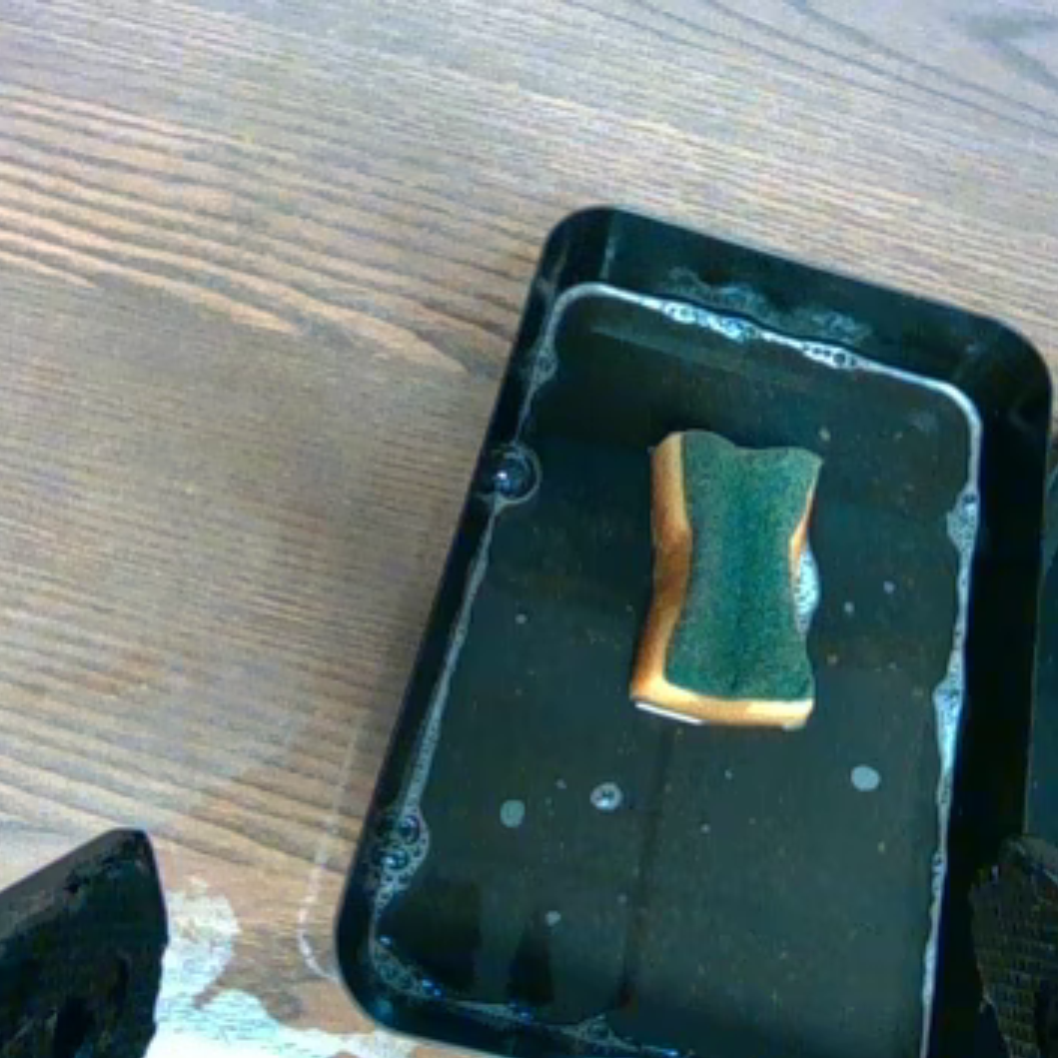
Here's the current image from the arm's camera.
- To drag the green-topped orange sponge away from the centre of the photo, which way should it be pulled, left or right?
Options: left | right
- right
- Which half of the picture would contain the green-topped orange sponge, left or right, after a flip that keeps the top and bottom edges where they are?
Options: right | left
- left
